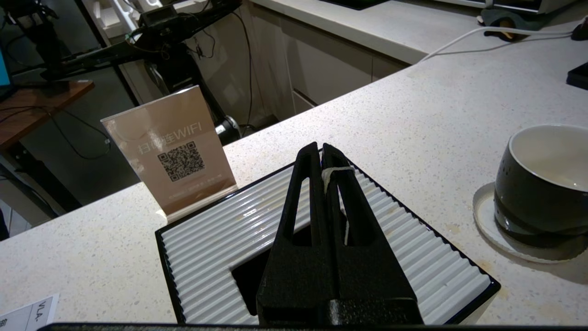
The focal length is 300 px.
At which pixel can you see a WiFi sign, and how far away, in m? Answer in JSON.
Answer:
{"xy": [175, 151], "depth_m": 0.351}

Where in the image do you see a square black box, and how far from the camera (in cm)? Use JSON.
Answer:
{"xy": [220, 230], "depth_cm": 18.5}

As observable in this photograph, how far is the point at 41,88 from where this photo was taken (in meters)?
0.938

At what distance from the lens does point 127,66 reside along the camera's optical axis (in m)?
1.353

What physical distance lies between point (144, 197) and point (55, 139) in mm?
1250

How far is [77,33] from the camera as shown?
1248mm

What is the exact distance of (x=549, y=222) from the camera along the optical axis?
269 millimetres

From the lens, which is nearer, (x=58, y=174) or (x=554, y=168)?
(x=554, y=168)

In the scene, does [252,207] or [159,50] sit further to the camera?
[159,50]

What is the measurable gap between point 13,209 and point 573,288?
6.665ft

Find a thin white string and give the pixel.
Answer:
[337,169]

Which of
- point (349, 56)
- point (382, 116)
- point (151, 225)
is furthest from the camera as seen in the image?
point (349, 56)

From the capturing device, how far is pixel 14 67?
103.0cm

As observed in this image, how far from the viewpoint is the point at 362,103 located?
1.763 feet

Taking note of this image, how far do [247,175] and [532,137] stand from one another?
0.341 meters

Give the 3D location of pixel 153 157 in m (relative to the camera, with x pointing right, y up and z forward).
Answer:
(-0.164, 0.015, 0.342)

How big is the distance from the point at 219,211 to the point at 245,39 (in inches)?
61.47

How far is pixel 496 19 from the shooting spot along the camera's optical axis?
640mm

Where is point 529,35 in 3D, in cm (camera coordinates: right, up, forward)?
(49.3, 28.7, 62.8)

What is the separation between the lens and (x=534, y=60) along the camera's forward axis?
0.554 meters
